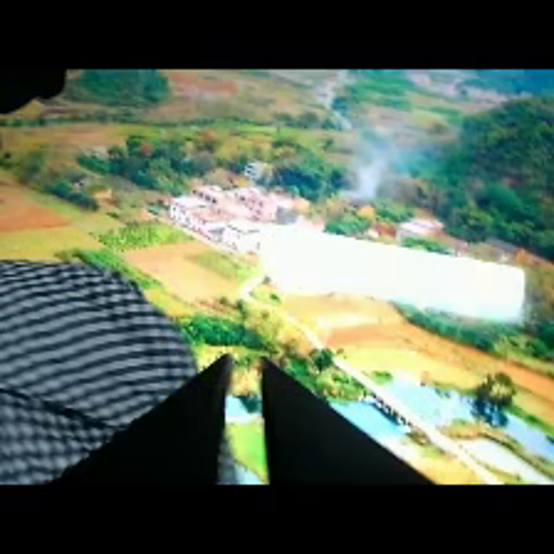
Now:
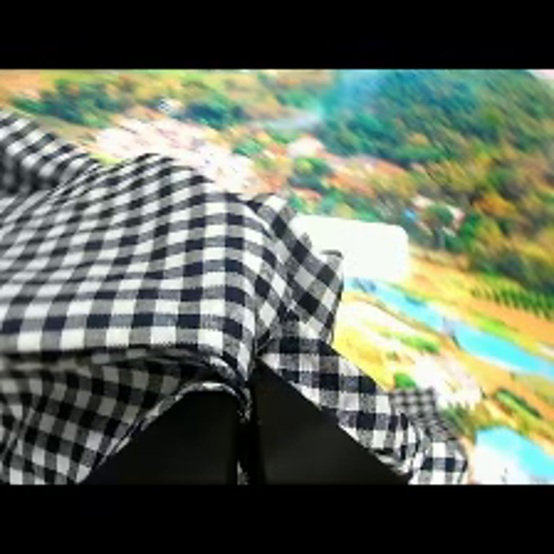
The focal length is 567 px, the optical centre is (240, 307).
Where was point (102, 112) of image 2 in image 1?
[177, 175]
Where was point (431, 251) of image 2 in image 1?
out of view
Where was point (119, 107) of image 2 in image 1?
[197, 170]
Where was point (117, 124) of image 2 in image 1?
[193, 190]
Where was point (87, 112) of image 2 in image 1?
[160, 174]
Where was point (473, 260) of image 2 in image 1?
out of view
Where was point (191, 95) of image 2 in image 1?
[281, 156]
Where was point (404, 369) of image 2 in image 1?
out of view
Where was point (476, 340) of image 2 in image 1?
out of view
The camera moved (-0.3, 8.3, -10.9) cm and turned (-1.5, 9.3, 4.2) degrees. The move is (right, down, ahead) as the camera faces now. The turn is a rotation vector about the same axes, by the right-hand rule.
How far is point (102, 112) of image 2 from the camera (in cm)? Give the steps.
Match in image 1: (177, 175)
Lens distortion: small
Corrected for the turn = (177, 175) rotated by (1.5, -9.3, -4.2) degrees = (70, 163)
Shift in y = 163 - 112 = 51 px
Pixels from centre = 163 - 307 = -144 px
Depth = (focal length * move down - pixels from centre * move ahead) / shift = (567 * 8.3 - (-144) * (-10.9)) / 51 = (4706.1 - 1569.6) / 51 = 3136.5 / 51 = 61.5 cm
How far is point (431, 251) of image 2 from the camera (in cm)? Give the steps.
Match in image 1: out of view, so can't triangulate
Estimated depth ≈ 59.3 cm
